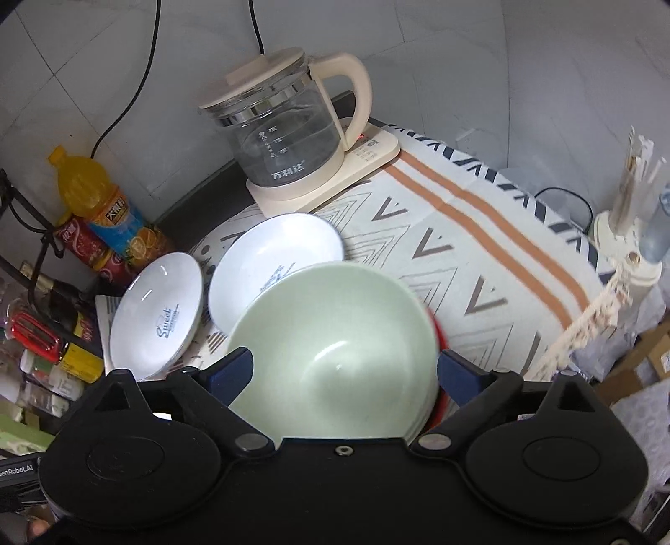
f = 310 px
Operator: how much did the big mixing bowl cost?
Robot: can't tell from the photo
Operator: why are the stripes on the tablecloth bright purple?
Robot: the stripes aren't purple, they're an orangey brown.
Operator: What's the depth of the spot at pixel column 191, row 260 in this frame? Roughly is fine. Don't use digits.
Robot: Thirty-eight centimetres.
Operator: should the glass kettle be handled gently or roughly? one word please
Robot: gently
